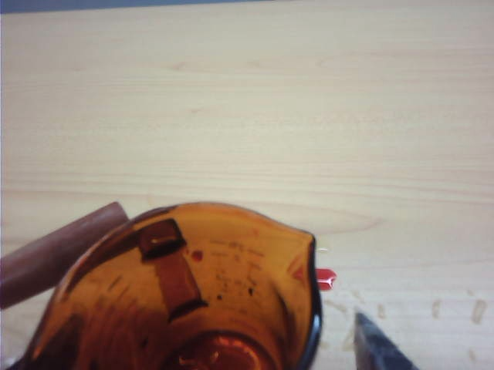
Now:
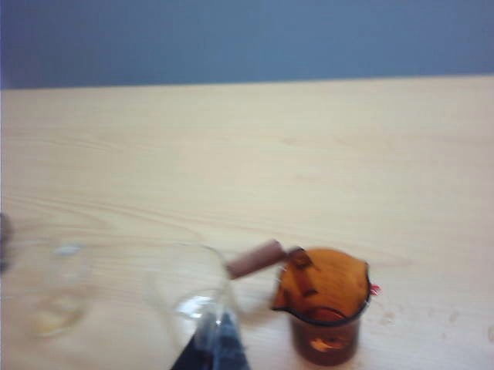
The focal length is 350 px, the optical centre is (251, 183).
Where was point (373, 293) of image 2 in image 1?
[323, 285]
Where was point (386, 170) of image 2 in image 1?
[319, 92]
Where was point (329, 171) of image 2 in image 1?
[236, 99]
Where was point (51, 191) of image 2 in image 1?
out of view
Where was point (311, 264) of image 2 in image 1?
[183, 246]
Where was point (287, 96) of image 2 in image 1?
[176, 19]
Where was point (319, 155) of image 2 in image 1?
[221, 80]
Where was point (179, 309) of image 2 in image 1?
out of view
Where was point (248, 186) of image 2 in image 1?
[102, 129]
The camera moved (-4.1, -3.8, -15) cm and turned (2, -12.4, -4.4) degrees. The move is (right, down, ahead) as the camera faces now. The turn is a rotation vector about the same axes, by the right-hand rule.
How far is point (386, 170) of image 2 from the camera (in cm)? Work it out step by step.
In image 1: (319, 92)
Lens distortion: small
Without the rotation = (319, 92) rotated by (-2, 12.4, 4.4) degrees = (408, 108)
Disparity in y = 108 - 170 = -62 px
Pixels from centre = 108 - 183 = -75 px
Depth = (focal length * move down - pixels from centre * move ahead) / disparity = (350 * (-3.8) - (-75) * (-15)) / (-62) = (-1330 - 1125) / (-62) = -2455 / (-62) = 39.6 cm
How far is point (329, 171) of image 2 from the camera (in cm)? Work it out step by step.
In image 1: (236, 99)
Lens distortion: small
Without the rotation = (236, 99) rotated by (-2, 12.4, 4.4) degrees = (318, 113)
Disparity in y = 113 - 171 = -58 px
Pixels from centre = 113 - 183 = -70 px
Depth = (focal length * move down - pixels from centre * move ahead) / disparity = (350 * (-3.8) - (-70) * (-15)) / (-58) = (-1330 - 1050) / (-58) = -2380 / (-58) = 41.0 cm
